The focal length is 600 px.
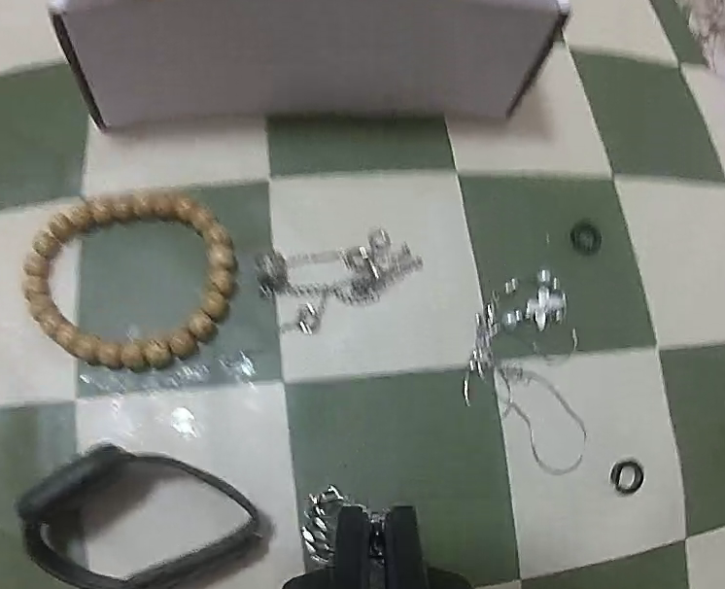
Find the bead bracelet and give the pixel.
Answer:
(127, 279)

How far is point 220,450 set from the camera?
0.194m

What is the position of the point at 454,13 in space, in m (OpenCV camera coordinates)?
(0.031, -0.099, 0.191)

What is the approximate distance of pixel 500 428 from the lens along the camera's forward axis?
0.209 m

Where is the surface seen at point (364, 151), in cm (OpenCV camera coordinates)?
(0.1, -5.9, 24.0)

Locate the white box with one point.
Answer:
(309, 48)

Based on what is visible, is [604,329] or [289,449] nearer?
[289,449]

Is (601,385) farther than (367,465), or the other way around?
(601,385)

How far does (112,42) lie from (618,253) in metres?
0.217

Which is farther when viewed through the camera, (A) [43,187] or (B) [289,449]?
(A) [43,187]

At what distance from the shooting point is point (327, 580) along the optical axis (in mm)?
95

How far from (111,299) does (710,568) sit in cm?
26.4

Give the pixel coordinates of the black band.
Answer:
[131,533]

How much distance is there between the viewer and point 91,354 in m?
0.195

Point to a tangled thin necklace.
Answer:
(482, 342)

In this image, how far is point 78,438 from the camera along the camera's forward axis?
189 mm

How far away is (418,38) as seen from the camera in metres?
0.203

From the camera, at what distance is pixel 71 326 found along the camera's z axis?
19.8cm

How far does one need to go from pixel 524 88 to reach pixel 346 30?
8.1 cm

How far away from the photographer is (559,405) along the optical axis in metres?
0.214

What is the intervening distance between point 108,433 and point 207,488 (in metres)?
0.041
